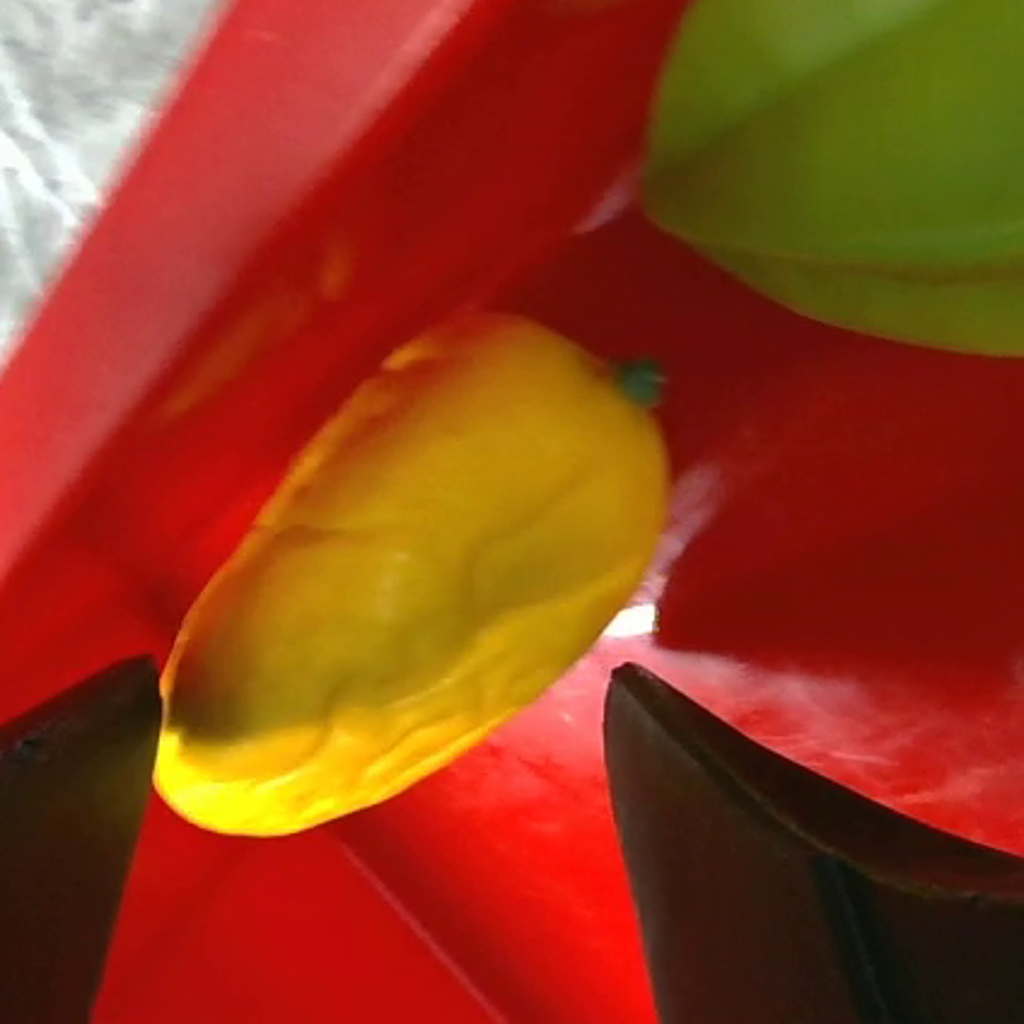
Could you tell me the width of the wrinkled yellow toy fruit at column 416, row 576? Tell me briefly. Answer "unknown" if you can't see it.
2 inches, roughly.

